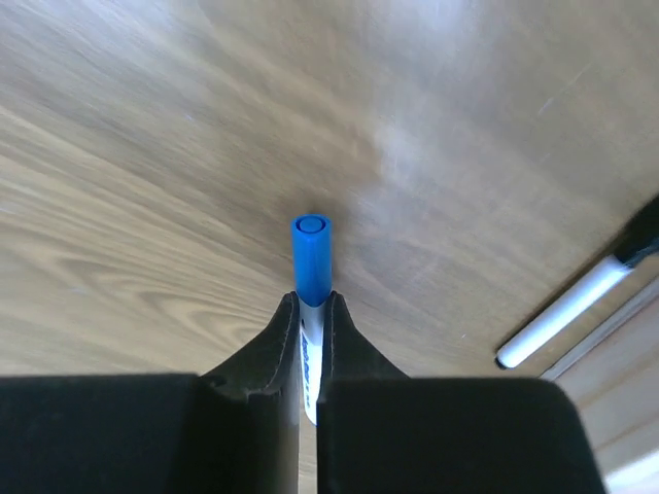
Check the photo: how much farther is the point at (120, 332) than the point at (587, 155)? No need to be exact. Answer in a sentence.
Depth-wise, the point at (120, 332) exceeds the point at (587, 155) by 2 inches.
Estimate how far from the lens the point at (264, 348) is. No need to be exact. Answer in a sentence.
The distance between the camera and the point at (264, 348) comes out to 4 inches.
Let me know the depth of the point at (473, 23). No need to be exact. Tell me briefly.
The point at (473, 23) sits 4 inches from the camera.
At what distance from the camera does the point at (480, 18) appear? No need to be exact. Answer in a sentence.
From the viewpoint of this photo, the point at (480, 18) is 4 inches away.
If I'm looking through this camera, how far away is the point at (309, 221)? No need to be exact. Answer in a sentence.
Measured from the camera, the point at (309, 221) is 5 inches away.
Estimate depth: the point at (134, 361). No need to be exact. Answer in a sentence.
In this image, the depth of the point at (134, 361) is roughly 8 inches.
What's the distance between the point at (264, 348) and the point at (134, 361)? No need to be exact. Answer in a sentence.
Between the point at (264, 348) and the point at (134, 361), the distance is 5 inches.
